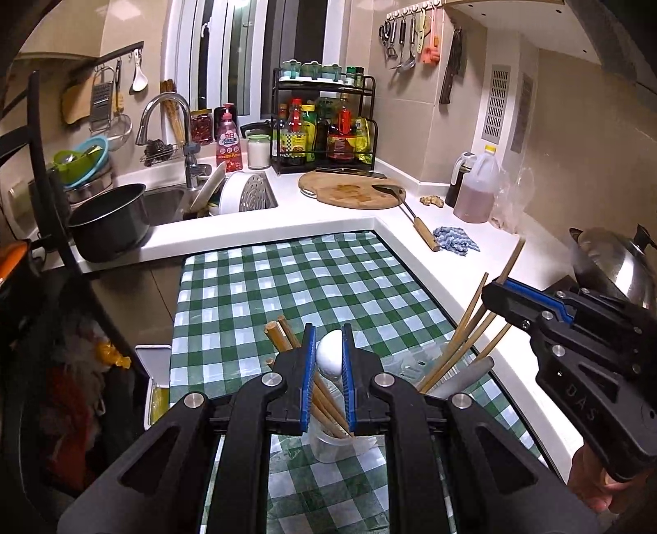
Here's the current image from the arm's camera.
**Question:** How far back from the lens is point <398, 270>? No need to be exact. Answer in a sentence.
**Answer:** Looking through the camera, point <398, 270> is about 22 inches away.

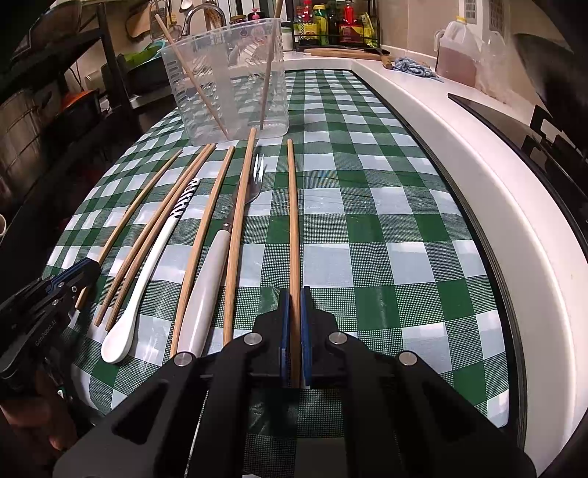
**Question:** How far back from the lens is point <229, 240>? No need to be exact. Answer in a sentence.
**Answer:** Looking through the camera, point <229, 240> is about 6 inches away.

